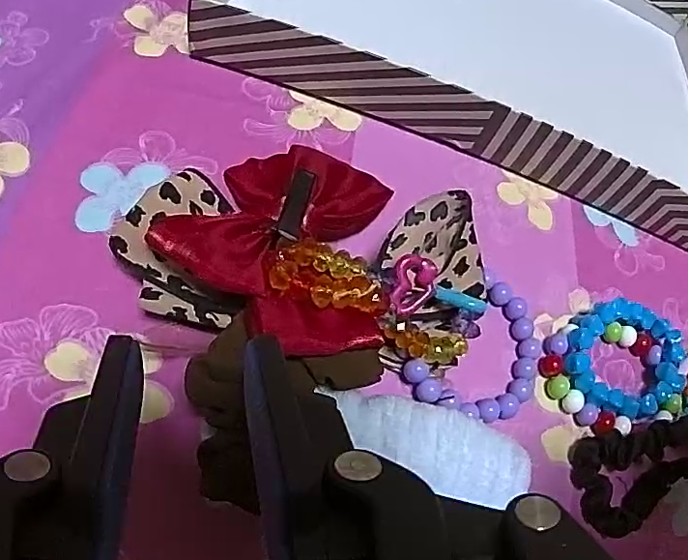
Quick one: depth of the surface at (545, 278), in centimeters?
26.2 centimeters
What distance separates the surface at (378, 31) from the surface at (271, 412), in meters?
0.268 meters
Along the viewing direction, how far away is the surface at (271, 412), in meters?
0.097 meters
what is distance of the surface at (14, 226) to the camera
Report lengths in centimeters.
20.7 centimeters
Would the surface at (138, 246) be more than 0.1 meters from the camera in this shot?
Yes
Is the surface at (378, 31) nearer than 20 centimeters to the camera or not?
No
